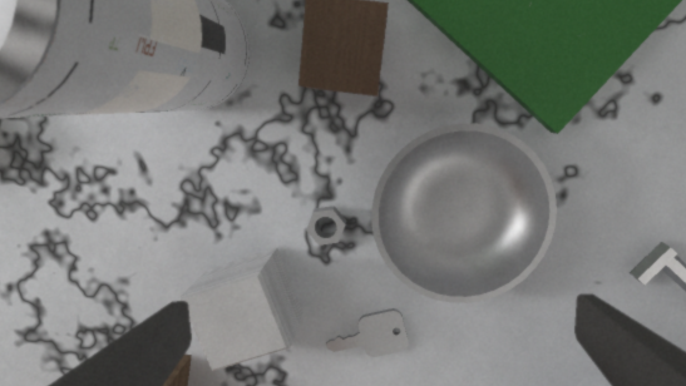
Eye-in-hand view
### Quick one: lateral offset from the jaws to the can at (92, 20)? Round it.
Left: 6 centimeters

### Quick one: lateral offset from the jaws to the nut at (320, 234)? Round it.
Left: 3 centimeters

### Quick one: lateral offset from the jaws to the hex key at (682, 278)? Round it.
Right: 14 centimeters

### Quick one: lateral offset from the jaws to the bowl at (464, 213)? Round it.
Right: 4 centimeters

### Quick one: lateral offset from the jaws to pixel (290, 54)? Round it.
Left: 4 centimeters

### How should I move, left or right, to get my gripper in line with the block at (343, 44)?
Left

